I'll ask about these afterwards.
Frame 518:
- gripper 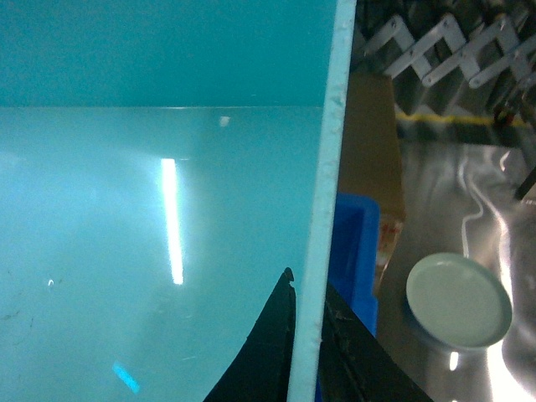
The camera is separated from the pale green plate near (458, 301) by 65.2 cm.
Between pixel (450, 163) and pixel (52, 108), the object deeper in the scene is pixel (450, 163).
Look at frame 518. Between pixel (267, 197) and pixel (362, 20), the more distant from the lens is pixel (362, 20).
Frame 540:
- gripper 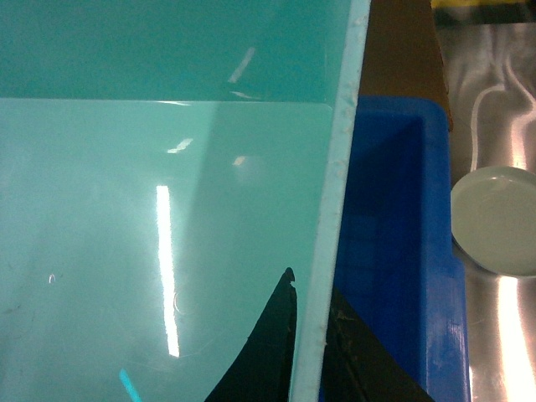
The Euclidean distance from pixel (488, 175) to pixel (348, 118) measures 64.7 cm.
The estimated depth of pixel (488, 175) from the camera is 59.8 cm.
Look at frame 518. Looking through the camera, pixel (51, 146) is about 20.6 cm away.
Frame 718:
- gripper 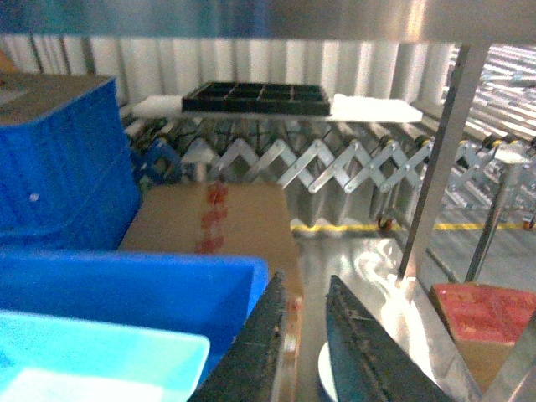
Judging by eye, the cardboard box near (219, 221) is 82.3 cm from the camera.
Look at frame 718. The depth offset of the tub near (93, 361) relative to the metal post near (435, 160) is -31.5 cm.
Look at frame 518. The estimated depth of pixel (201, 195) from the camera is 16.6 cm.
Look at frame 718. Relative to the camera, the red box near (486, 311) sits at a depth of 88.3 cm.
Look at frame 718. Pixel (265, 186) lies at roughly 97.8 cm from the camera.
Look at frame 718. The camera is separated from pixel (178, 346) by 38.8 cm.
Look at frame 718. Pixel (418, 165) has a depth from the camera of 103.2 cm.
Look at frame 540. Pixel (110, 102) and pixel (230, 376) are 17.1 cm apart.
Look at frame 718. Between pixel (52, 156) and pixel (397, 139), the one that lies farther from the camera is pixel (397, 139).
